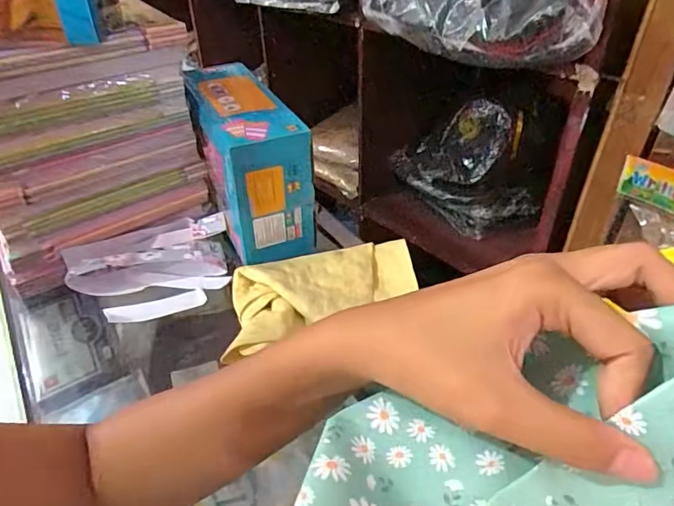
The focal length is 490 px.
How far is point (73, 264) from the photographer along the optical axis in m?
0.518

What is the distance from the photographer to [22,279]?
497 millimetres

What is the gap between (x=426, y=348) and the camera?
0.641ft

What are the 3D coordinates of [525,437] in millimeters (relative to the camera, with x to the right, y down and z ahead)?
(67, 66, 176)

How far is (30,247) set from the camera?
1.596ft

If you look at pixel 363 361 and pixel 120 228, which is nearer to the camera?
pixel 363 361

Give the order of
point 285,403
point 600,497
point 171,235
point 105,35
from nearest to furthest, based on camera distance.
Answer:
point 600,497
point 285,403
point 105,35
point 171,235

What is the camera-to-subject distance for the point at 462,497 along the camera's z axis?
189mm

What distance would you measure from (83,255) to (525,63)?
497 millimetres

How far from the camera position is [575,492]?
0.180 metres

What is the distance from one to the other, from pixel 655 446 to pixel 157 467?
0.798 ft

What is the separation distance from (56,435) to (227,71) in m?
0.444

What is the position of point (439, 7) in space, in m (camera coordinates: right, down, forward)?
(0.118, -0.283, 0.570)

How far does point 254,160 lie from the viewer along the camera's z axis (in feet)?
1.535

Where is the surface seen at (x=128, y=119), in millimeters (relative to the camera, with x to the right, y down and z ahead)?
(-206, -132, 488)

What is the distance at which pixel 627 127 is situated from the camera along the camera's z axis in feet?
1.672

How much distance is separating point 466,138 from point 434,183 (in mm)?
94

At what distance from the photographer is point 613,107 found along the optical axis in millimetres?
502

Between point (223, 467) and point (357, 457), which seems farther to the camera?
point (223, 467)

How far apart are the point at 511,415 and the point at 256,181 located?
354mm

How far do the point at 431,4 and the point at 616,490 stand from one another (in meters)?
0.545

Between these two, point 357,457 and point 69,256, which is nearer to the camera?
point 357,457

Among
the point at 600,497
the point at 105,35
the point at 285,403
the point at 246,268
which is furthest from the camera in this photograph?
the point at 246,268
